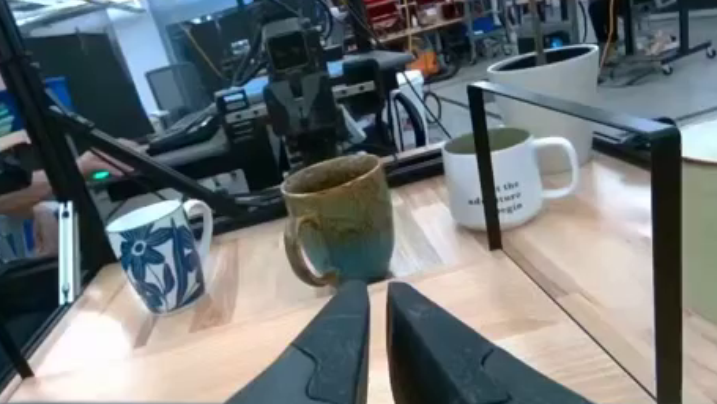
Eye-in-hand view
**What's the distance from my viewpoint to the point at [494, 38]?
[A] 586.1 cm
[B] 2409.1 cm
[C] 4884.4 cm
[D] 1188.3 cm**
[A] 586.1 cm

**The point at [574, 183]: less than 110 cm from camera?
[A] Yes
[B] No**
[A] Yes

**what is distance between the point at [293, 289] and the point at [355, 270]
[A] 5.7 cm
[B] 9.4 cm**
[B] 9.4 cm

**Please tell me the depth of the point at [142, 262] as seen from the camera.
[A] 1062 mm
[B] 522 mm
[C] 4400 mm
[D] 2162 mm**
[B] 522 mm

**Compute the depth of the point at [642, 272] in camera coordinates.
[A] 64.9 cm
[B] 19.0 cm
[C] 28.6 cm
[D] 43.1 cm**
[D] 43.1 cm

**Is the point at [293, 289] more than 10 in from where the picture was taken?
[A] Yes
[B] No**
[A] Yes

